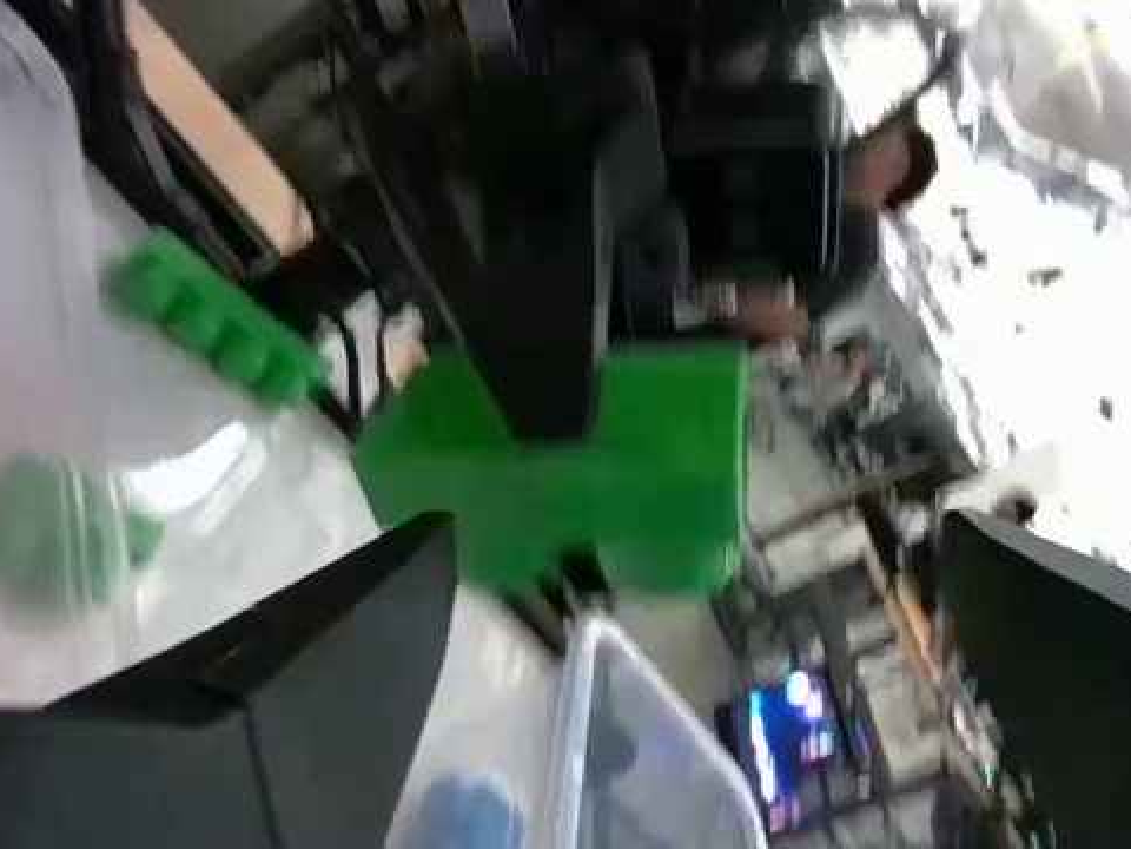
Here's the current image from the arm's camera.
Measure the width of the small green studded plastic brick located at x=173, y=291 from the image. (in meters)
roughly 0.043 m
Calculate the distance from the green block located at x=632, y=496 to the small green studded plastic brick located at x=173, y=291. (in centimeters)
roughly 40.8 cm
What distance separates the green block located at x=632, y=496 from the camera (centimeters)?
roughly 12.1 cm
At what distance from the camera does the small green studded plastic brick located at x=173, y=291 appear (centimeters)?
roughly 43.1 cm
